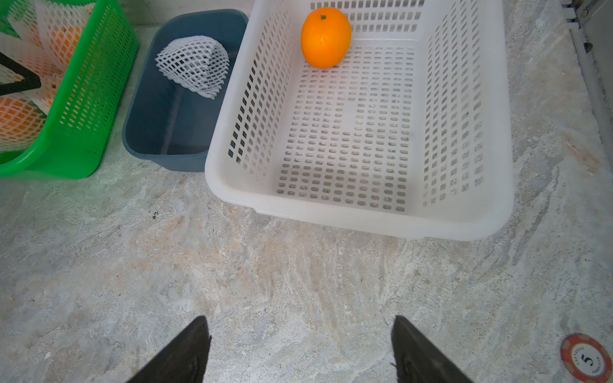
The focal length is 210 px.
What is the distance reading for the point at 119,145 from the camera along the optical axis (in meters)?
0.382

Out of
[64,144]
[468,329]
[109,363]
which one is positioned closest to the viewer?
[468,329]

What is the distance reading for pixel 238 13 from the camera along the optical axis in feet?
1.085

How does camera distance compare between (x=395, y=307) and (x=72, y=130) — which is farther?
(x=72, y=130)

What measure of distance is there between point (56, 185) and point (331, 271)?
49.2cm

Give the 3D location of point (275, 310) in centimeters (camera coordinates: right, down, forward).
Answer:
(-2.7, 12.5, 26.7)

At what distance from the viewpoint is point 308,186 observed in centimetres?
30.0

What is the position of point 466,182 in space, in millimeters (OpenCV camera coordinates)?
(157, -17, 199)

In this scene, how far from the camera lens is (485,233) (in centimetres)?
16.2

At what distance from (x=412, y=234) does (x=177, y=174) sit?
1.115ft

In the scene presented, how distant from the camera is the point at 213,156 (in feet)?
0.704

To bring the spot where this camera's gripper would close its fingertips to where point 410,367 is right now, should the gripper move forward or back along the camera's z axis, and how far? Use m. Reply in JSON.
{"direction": "back", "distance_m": 0.017}

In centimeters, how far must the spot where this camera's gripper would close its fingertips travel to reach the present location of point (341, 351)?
19.1

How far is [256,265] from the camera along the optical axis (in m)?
0.287

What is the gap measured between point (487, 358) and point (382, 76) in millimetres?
355

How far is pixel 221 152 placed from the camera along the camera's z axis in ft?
0.717

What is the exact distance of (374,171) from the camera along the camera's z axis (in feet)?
0.957

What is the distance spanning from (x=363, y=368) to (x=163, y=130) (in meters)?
0.428

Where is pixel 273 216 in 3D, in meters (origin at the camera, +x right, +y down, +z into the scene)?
(-0.034, 0.020, 0.302)

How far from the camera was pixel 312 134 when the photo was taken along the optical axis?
1.053 feet

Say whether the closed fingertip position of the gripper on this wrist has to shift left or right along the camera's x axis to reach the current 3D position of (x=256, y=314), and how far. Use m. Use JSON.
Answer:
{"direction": "left", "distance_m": 0.051}

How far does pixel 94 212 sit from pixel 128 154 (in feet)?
0.336

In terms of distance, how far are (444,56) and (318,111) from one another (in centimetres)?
17.0

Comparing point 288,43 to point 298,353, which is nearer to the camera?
point 298,353

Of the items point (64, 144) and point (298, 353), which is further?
point (64, 144)

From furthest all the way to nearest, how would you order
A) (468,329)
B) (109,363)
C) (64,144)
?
(64,144), (109,363), (468,329)

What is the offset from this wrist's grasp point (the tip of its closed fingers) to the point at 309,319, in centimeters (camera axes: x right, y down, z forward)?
(1.4, 8.1, 16.4)
